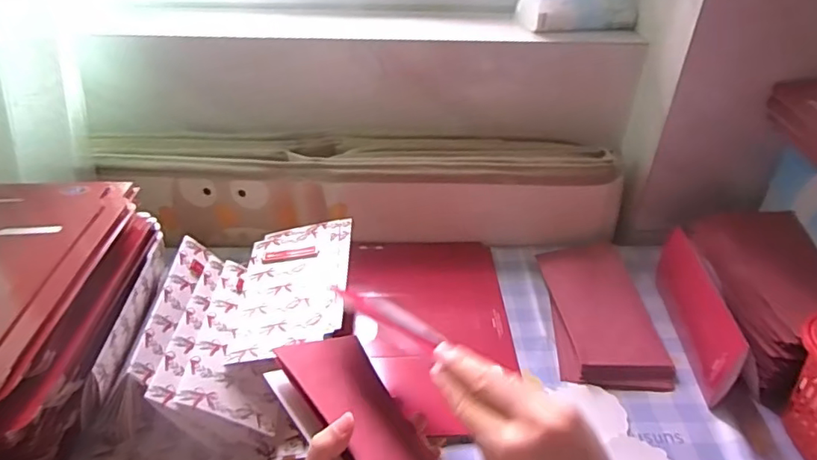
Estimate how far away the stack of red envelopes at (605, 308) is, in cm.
58.9
